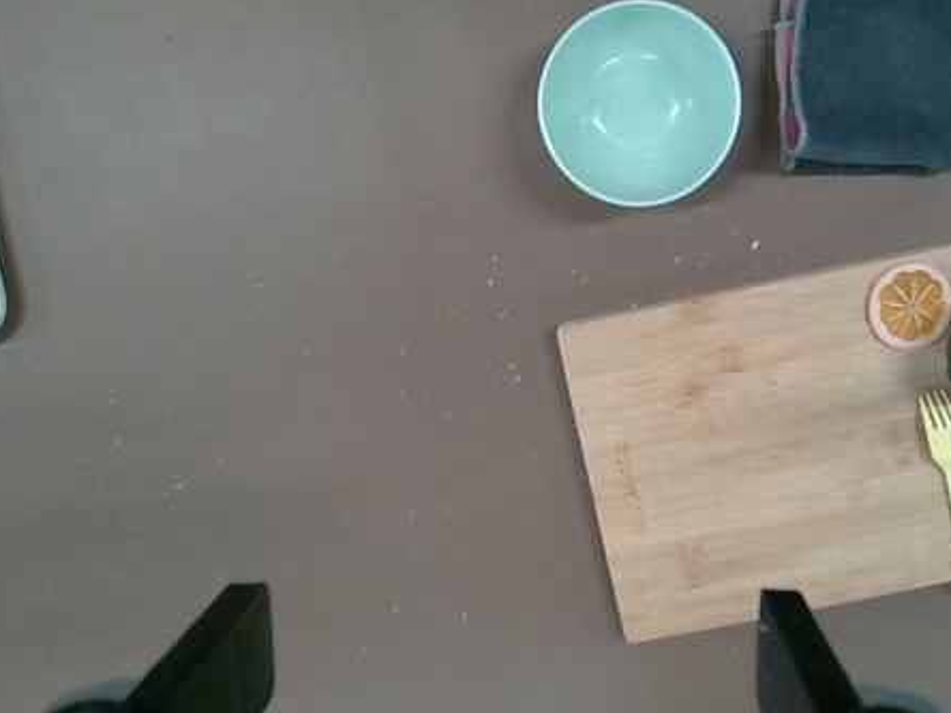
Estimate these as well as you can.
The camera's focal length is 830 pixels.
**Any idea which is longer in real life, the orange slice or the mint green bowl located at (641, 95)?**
mint green bowl

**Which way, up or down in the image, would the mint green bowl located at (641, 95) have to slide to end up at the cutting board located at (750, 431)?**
down

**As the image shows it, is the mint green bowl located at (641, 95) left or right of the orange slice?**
left

